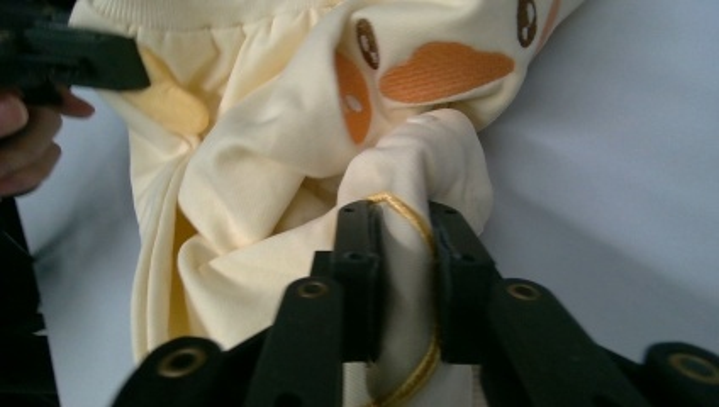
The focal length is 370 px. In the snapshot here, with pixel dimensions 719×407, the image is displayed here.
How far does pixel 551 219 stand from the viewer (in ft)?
0.423

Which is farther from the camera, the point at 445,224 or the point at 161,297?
the point at 161,297

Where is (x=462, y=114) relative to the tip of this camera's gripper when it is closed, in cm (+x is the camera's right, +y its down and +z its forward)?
(2.6, -3.6, 1.1)

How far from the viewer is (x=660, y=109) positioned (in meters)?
0.123

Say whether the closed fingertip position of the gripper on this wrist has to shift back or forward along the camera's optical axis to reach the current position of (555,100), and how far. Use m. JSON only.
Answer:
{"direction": "forward", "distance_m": 0.029}

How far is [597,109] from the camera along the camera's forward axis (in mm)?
133

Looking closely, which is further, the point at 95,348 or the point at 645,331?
the point at 95,348

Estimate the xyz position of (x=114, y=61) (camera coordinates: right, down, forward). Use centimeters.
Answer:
(-10.1, -5.9, 15.2)

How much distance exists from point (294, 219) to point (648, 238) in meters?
0.119

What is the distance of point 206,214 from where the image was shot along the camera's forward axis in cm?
13.2

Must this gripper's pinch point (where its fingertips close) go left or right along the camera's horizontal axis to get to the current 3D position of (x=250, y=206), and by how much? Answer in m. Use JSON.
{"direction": "left", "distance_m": 0.047}

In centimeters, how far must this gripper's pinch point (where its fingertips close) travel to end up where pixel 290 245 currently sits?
3.1

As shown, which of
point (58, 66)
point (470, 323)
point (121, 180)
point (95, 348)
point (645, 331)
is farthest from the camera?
point (121, 180)

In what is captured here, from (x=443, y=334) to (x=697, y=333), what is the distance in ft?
0.270

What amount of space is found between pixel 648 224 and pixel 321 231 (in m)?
0.102

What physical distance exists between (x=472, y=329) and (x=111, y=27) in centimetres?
17.3

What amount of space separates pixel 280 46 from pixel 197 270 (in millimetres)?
97

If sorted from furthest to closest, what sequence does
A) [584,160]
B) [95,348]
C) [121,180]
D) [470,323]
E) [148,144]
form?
[121,180] > [95,348] > [148,144] > [584,160] > [470,323]

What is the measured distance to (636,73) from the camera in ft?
0.426

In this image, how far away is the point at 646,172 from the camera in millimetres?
119

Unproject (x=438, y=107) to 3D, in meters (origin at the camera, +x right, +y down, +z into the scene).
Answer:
(0.029, -0.034, 0.133)

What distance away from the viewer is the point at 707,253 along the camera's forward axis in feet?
0.347

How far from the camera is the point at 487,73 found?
0.118 m

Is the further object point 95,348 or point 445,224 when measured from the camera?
point 95,348

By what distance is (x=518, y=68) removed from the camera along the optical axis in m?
0.122

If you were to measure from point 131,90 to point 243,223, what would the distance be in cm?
9.1

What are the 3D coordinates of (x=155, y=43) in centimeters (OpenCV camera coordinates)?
(-8.6, -6.7, 15.4)
